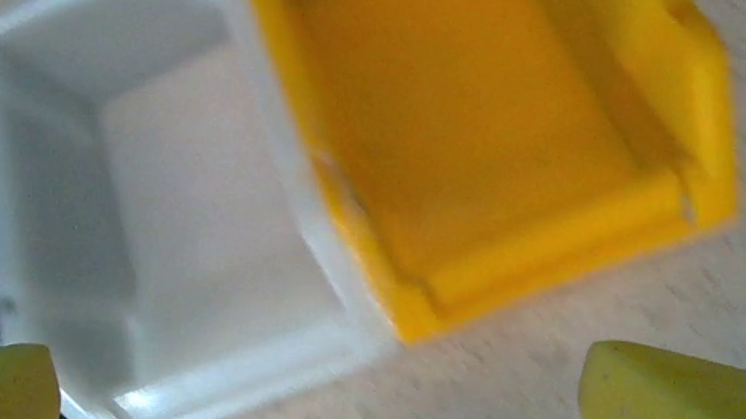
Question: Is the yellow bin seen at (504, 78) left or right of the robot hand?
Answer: Right

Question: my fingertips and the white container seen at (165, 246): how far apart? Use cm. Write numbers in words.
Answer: Twenty centimetres

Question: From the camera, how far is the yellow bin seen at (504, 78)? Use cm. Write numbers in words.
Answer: Twenty-six centimetres

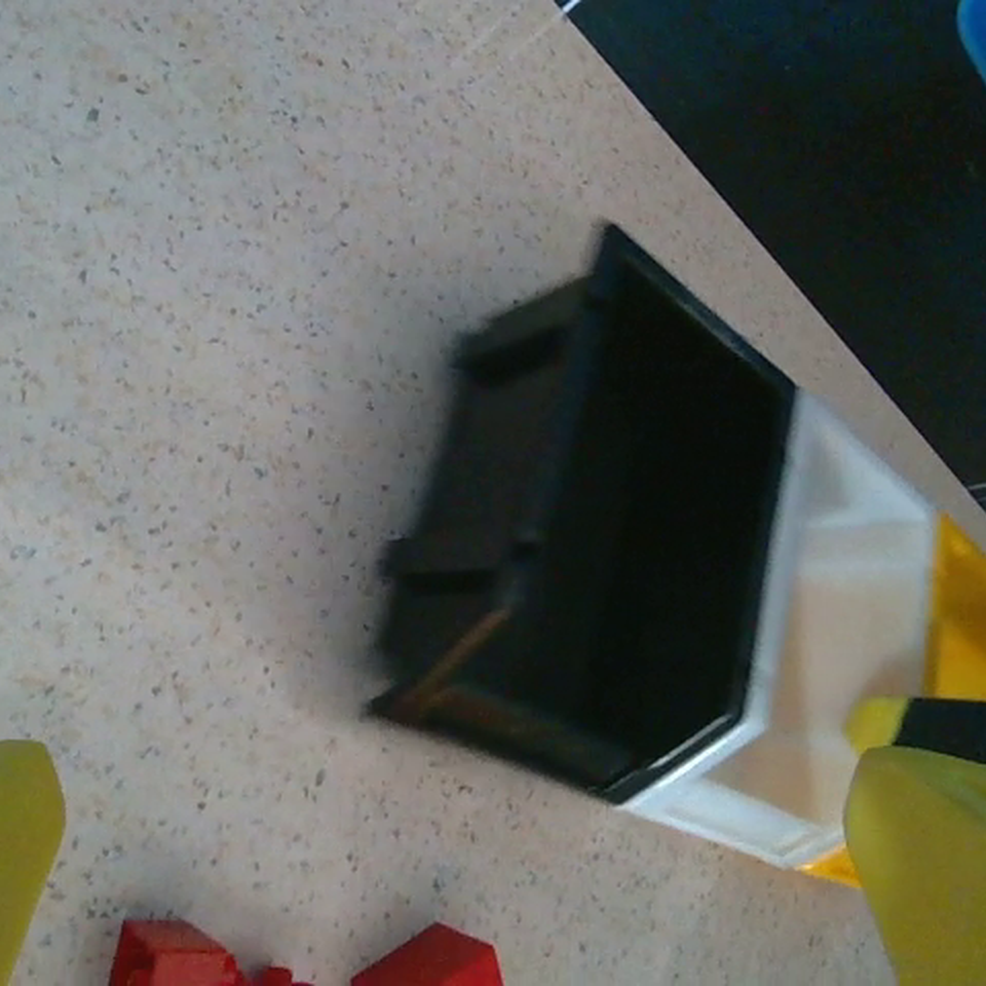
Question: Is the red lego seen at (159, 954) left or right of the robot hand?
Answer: Left

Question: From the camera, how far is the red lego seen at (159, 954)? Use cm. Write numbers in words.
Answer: Twenty centimetres

